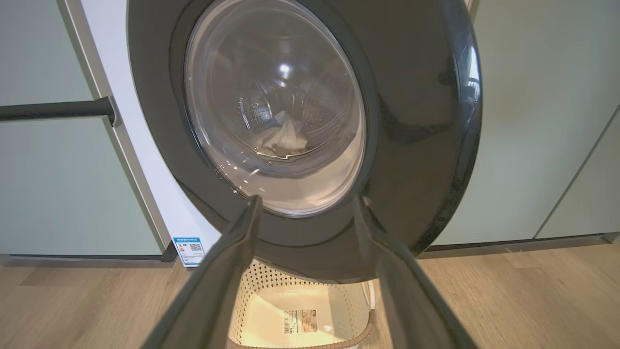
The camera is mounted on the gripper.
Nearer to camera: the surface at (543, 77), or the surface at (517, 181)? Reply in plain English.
Comparing the surface at (543, 77) and the surface at (517, 181), the smaller distance from the camera belongs to the surface at (543, 77).
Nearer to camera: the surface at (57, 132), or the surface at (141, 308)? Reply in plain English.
Comparing the surface at (57, 132) and the surface at (141, 308), the smaller distance from the camera belongs to the surface at (57, 132).
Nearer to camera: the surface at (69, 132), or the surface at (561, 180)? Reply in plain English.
Comparing the surface at (69, 132) and the surface at (561, 180), the smaller distance from the camera belongs to the surface at (69, 132).
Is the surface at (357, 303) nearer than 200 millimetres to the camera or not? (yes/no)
no
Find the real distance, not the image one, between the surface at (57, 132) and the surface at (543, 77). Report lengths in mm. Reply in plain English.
The segment joining the surface at (57, 132) and the surface at (543, 77) has a length of 916 millimetres.
